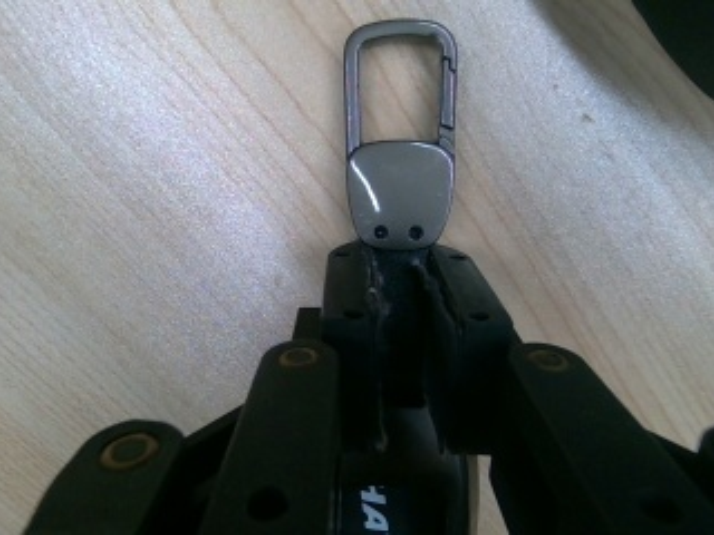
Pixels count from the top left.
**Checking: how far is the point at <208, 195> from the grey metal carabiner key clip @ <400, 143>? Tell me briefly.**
Estimated: 0.044 meters.

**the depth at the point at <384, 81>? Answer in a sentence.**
It's 0.095 meters away.

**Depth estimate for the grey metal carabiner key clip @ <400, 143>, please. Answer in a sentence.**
The camera is 0.080 meters from the grey metal carabiner key clip @ <400, 143>.

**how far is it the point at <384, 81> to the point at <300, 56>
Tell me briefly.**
0.017 meters or so.

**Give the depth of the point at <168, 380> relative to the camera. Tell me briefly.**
Close to 0.113 meters.

